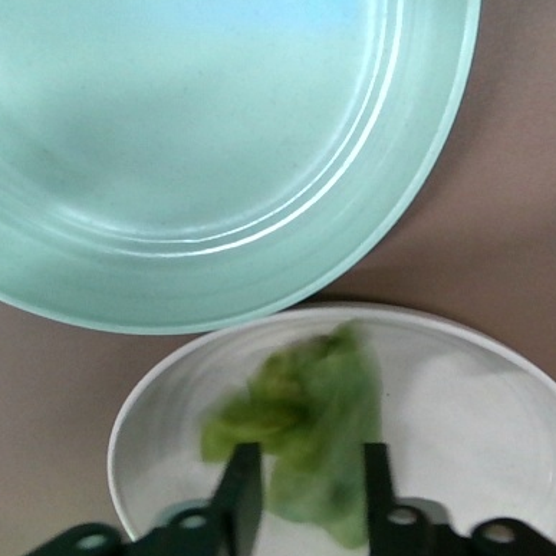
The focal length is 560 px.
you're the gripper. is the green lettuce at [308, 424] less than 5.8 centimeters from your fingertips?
yes
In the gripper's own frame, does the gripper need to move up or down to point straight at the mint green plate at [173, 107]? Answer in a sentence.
The gripper should go up.
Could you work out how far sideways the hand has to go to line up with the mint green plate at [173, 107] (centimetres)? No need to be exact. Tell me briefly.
Best guess: 4 centimeters to the left.
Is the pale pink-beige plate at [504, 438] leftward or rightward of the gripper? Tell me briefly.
My answer: right.
